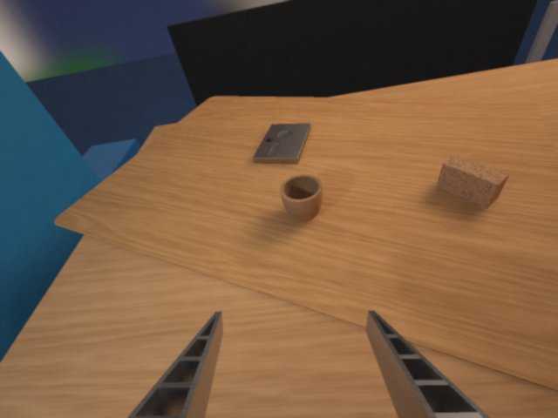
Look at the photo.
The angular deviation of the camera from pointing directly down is 47 degrees.
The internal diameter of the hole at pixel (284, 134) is 0.027 metres.
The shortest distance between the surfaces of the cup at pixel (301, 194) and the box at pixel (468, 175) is 0.140 metres.
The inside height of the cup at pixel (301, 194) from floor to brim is 0.034 metres.
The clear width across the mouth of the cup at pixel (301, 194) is 0.041 metres.
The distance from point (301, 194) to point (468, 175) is 0.186 metres.
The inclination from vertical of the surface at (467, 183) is 0 degrees.
